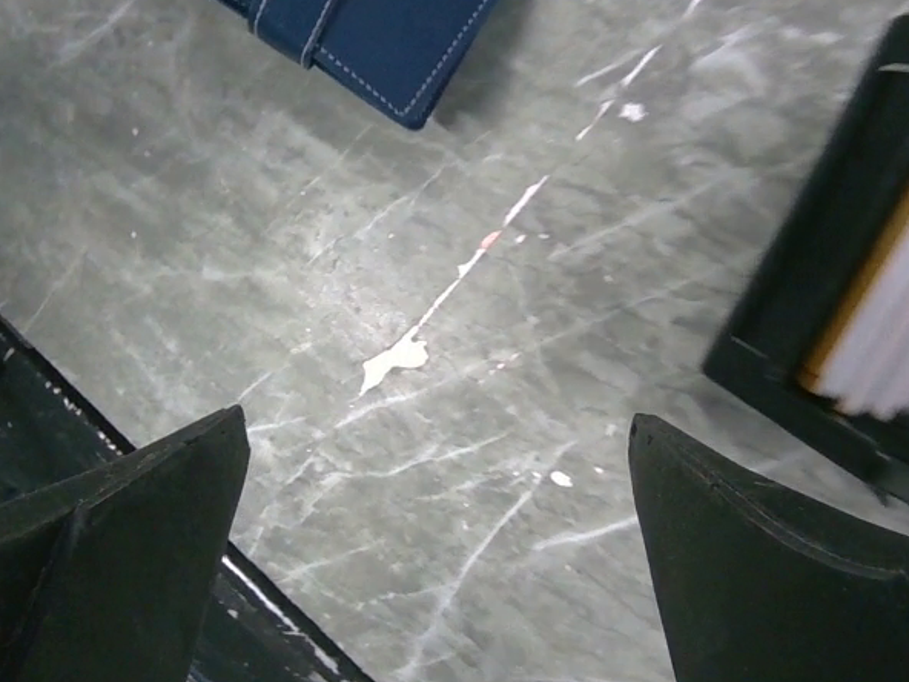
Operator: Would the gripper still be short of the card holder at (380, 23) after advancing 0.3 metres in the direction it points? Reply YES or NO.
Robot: NO
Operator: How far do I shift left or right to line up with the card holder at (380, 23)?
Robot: Maybe 21 millimetres left.
